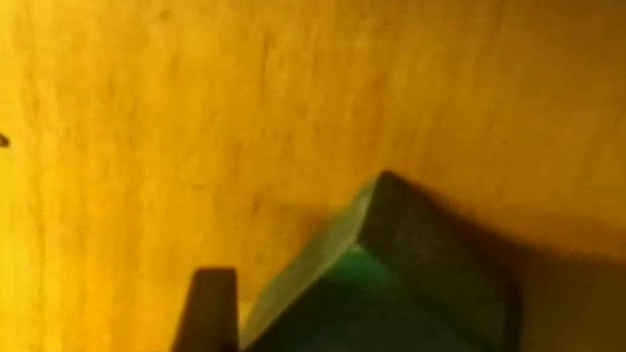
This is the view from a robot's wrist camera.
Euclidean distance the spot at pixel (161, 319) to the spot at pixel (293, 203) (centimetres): 5.0
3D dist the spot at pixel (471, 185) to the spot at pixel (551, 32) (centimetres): 3.5
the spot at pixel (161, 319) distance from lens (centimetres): 22.1
